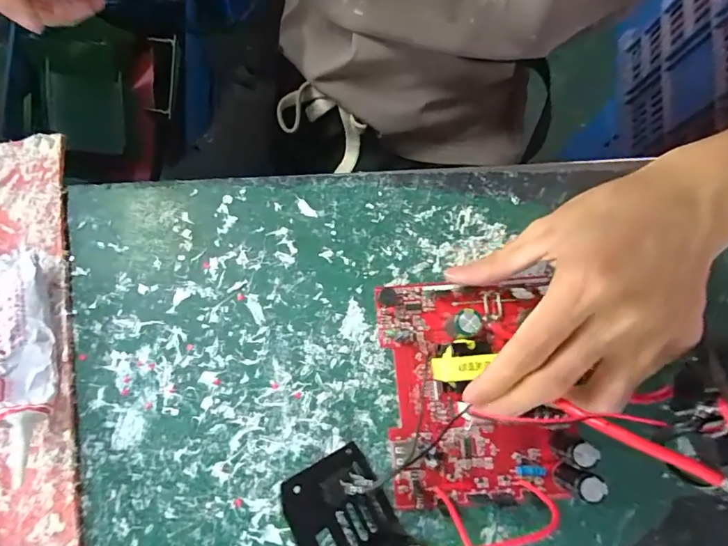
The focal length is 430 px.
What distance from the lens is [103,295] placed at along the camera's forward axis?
10.24 inches

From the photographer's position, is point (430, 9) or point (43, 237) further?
point (430, 9)

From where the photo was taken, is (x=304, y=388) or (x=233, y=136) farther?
(x=233, y=136)

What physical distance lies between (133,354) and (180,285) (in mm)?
51

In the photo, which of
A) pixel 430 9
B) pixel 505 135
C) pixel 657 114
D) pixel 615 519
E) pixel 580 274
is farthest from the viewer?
pixel 657 114

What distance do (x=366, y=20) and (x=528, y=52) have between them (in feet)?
0.423

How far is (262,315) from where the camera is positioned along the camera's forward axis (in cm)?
26.7

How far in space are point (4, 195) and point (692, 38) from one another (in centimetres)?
85.5

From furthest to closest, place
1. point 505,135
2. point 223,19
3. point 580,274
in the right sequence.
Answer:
point 223,19, point 505,135, point 580,274

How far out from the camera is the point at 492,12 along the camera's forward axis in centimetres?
31.1

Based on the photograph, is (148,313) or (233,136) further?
(233,136)

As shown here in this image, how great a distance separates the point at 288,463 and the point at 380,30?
13.23 inches

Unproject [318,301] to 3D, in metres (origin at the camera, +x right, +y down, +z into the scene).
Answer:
(-0.030, 0.018, 0.273)

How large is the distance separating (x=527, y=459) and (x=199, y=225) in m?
0.245

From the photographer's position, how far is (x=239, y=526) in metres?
0.241

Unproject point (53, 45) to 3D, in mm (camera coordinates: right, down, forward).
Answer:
(-639, -469, 827)

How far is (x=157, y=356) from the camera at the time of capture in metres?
0.255

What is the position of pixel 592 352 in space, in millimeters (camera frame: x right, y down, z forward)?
(102, 36, 210)

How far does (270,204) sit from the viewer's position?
284mm

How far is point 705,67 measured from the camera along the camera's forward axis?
641mm

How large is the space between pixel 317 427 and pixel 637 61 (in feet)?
2.790

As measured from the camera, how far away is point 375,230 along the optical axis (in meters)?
0.287

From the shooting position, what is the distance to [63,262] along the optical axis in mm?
258
